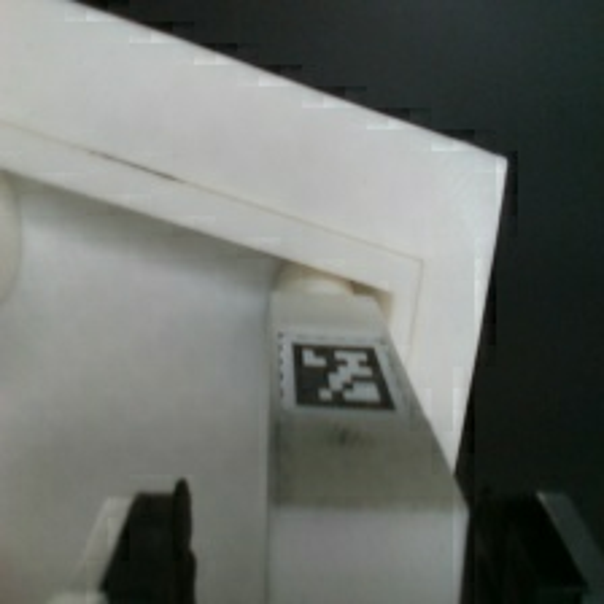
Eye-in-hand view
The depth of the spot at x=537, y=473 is 17.2 cm.
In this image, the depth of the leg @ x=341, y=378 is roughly 7.8 cm.
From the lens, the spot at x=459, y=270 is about 12.5 cm away.
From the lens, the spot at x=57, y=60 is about 10.8 cm away.
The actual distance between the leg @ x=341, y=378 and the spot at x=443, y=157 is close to 6.1 cm.
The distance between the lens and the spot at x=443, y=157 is 12.0 cm.
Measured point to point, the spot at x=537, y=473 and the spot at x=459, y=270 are 8.0 cm apart.
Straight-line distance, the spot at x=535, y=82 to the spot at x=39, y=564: 20.3 cm.
